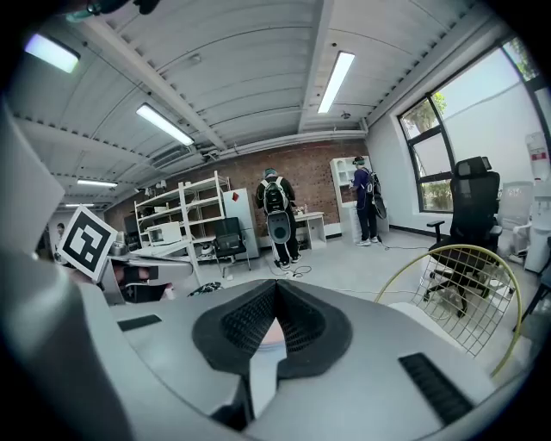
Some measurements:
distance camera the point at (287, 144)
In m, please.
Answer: 2.936
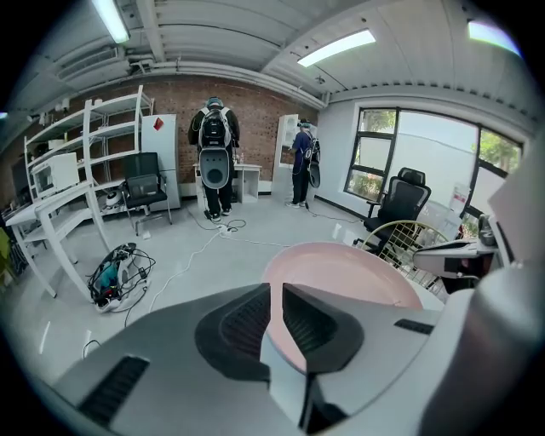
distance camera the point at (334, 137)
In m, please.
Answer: 2.691
